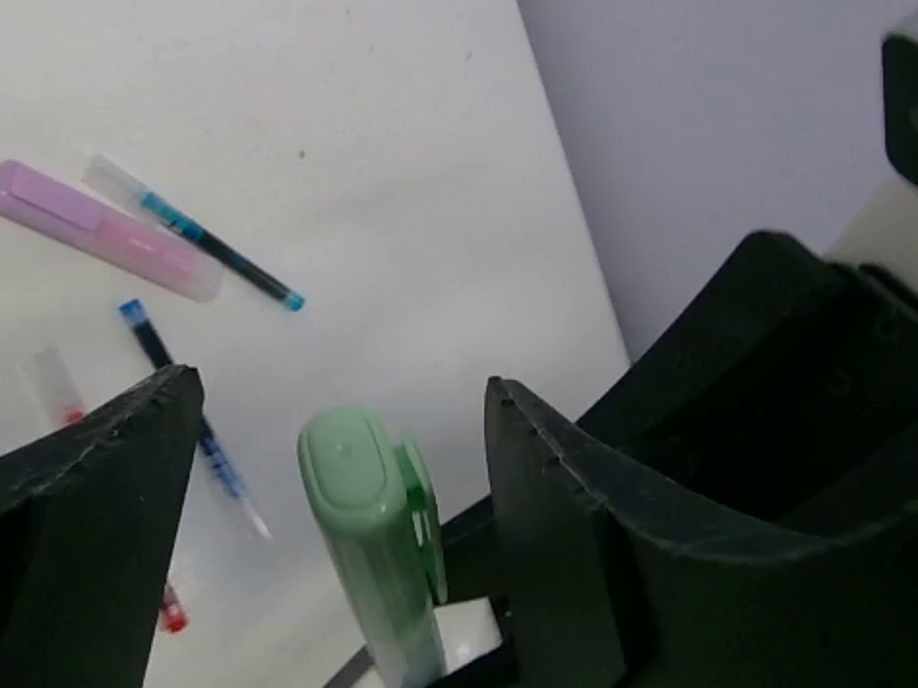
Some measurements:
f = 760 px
### Tell me which way, left or right, the TCP should go for the marker at 111,181.
left

### If the gripper moves 30 cm in the direction it points, is it still short of the marker at 111,181, or not?
nope

### Could you estimate how far the lilac highlighter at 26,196 is from the camera, in centimeters? Round it.
32 cm

### How far must the arm move sideways so the gripper is aligned with the lilac highlighter, in centimeters? Round it.
left 14 cm

